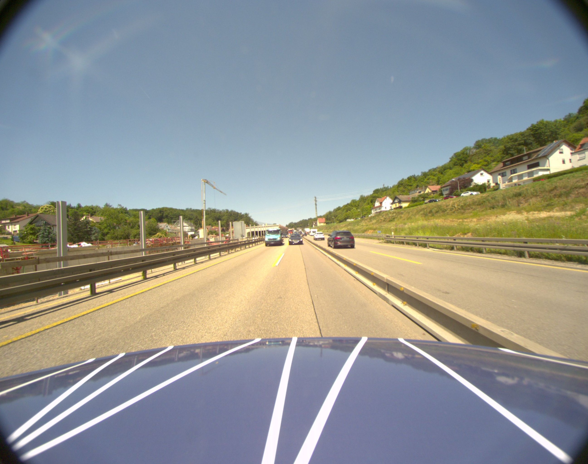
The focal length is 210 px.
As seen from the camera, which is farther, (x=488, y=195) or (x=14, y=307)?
(x=488, y=195)

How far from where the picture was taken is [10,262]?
2149cm

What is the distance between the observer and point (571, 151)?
2047 inches

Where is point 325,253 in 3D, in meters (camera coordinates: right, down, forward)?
(2.01, 1.28, 13.62)

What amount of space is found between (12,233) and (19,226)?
3.85 m

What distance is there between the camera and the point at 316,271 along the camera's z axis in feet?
28.7

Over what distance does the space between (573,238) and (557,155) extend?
224 feet

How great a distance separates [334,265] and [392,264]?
8.73 feet

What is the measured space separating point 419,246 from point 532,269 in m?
9.74

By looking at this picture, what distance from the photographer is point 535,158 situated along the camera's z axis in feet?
172

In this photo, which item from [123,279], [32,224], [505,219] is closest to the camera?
[123,279]

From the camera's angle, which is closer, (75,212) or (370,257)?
(370,257)

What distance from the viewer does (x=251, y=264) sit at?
36.9 feet

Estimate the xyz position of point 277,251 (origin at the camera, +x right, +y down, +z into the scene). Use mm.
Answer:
(-1641, 1554, 18760)

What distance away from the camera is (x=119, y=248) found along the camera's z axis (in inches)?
1449

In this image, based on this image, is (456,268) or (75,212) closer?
(456,268)

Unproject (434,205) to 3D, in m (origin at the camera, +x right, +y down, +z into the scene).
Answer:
(38.75, -8.15, 57.59)

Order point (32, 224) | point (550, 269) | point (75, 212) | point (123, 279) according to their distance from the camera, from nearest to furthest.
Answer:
point (123, 279)
point (550, 269)
point (75, 212)
point (32, 224)

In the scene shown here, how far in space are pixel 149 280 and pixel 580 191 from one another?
5202 cm

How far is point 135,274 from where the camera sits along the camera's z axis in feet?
23.4

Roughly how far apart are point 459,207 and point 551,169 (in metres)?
27.5

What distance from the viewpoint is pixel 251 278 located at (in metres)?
7.81

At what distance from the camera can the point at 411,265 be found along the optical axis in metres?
9.25
